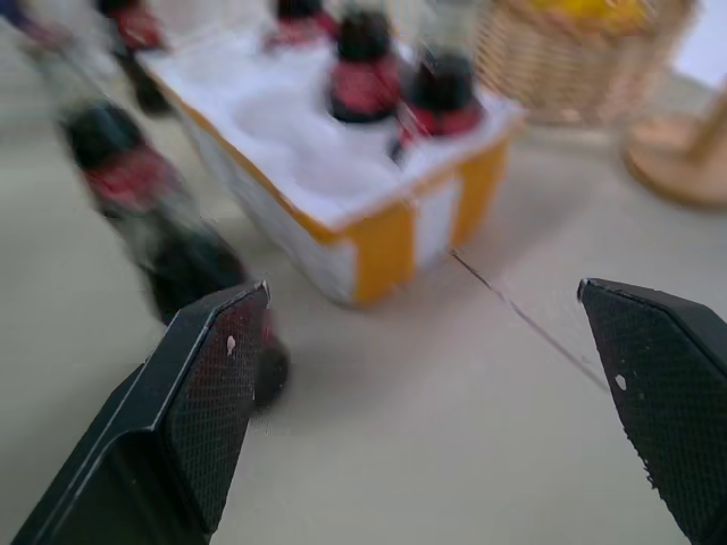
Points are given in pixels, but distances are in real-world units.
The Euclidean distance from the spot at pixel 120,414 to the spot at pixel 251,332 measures 0.034 meters.
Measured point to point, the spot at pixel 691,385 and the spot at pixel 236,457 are 0.073 meters apart.
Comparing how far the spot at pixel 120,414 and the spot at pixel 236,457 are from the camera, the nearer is the spot at pixel 120,414.
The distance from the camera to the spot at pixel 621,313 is 0.085 meters.
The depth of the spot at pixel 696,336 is 0.067 meters.
